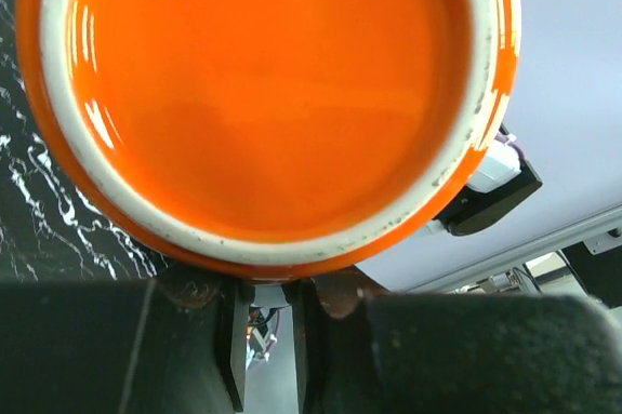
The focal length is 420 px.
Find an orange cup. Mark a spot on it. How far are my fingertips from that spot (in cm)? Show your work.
Where the fingertips would meet: pixel (271, 216), depth ≈ 14.9 cm
Orange cup: pixel (269, 81), depth ≈ 7.6 cm
Ahead = object depth - fingertip depth = 7.6 - 14.9 = -7.3 cm
Right of the fingertips ≈ 0.1 cm
Down from the fingertips ≈ -3.4 cm
Straight-line distance = sqrt(ahead^2 + right^2 + down^2) = sqrt((-7.3)^2 + 0.1^2 + (-3.4)^2) = 8.1 cm
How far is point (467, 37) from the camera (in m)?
0.069
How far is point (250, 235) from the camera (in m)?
0.082
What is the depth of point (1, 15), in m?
0.556
